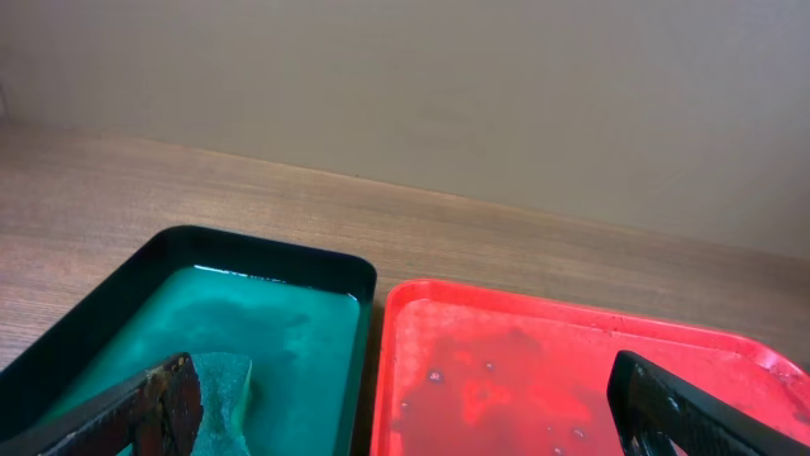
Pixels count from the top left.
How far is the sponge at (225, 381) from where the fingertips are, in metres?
0.21 m.

